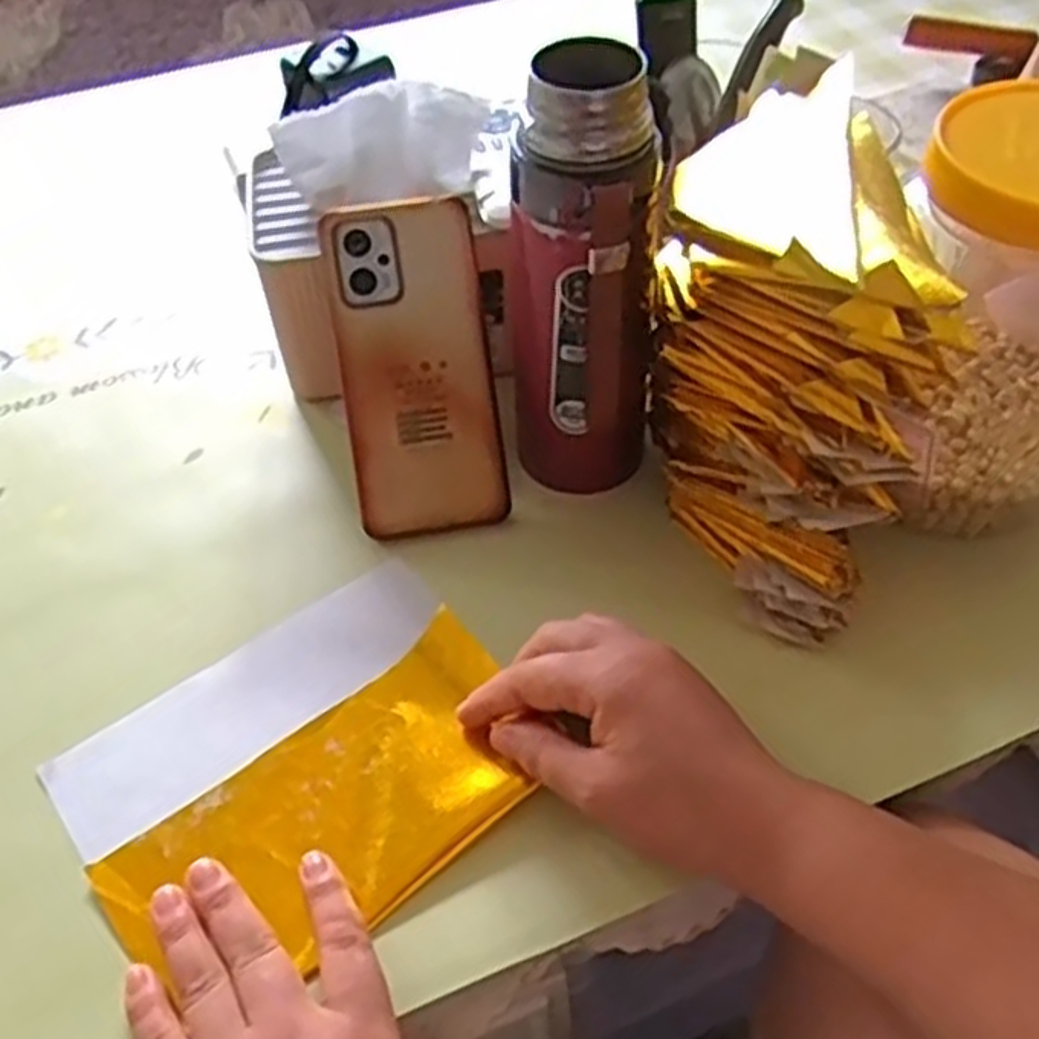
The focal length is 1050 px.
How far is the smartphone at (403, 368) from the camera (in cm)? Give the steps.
Edge pixels: (390, 203), (440, 532)
Physical size across the view ≈ 16.9 cm
Size in the image = √((440 − 390)² + (532 − 203)²) = 333 px
Depth = focal length × physical size / size in the image = 1050 × 16.9 / 333 = 53.3 cm
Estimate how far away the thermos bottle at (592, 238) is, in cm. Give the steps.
Edge pixels: (586, 37), (578, 494)
Physical size across the view ≈ 21.0 cm
Size in the image = √((586 − 578)² + (494 − 37)²) = 457 px
Depth = focal length × physical size / size in the image = 1050 × 21.0 / 457 = 48.2 cm
